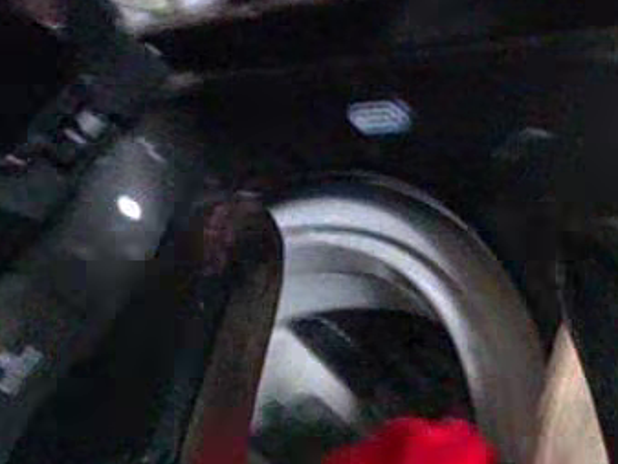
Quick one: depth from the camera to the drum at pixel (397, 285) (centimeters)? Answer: 48.7 cm
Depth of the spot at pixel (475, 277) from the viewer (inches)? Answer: 16.5 in
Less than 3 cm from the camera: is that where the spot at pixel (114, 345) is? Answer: nope
